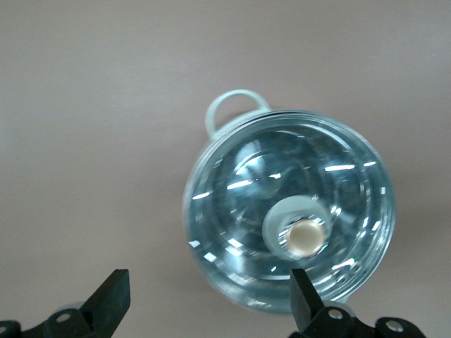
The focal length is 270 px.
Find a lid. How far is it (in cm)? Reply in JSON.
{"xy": [289, 190], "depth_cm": 40.2}
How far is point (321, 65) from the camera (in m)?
0.42
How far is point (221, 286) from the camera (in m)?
0.33
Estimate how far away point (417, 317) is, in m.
0.50
